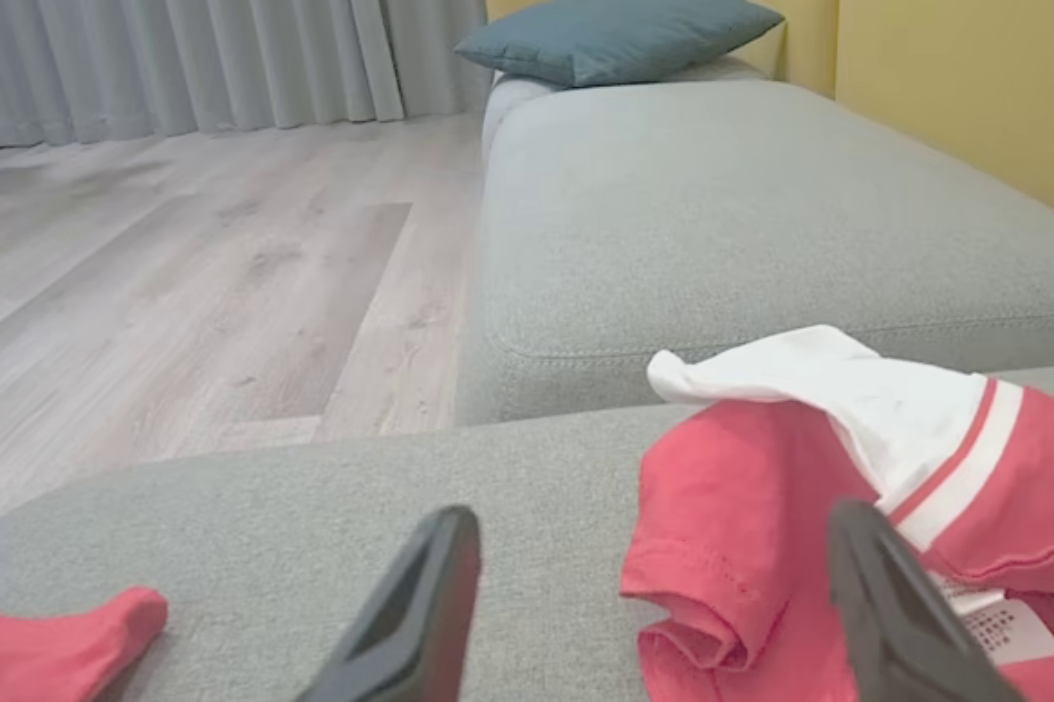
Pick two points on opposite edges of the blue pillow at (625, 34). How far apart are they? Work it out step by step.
True size ≈ 60.0 cm
Opposite edges: (471, 60), (770, 10)
Size in pixels = √((770 - 471)² + (60 - 10)²) = 303 px
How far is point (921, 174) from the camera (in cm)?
91.4
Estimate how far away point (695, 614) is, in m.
0.247
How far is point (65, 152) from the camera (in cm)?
328.4
